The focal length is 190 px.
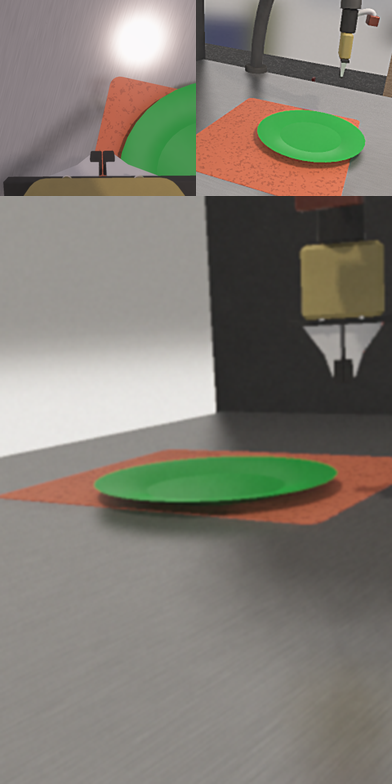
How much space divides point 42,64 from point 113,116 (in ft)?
0.40

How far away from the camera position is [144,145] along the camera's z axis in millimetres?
246

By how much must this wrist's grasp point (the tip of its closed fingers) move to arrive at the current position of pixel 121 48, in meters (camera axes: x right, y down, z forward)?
(0.028, -0.111, 0.107)

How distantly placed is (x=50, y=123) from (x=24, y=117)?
0.124ft

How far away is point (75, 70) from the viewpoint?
0.831ft

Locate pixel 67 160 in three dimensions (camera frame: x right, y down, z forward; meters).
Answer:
(-0.044, 0.089, 0.262)

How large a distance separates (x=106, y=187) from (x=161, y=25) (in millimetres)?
232

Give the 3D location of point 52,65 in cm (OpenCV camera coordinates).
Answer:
(-6.3, -4.4, 25.3)

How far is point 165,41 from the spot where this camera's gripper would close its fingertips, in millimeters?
182

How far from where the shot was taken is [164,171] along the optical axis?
0.26m

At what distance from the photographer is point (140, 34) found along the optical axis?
24.9 cm

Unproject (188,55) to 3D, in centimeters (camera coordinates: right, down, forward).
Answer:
(12.1, -5.7, 25.0)

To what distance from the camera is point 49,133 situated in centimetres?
26.0

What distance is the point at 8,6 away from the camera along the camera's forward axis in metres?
0.25

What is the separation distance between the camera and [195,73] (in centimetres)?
25.1

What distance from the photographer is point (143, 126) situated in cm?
24.1

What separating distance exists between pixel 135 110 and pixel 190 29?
13.0 centimetres

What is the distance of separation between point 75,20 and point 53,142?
6.73 inches

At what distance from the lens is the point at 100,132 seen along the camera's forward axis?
25.7 centimetres
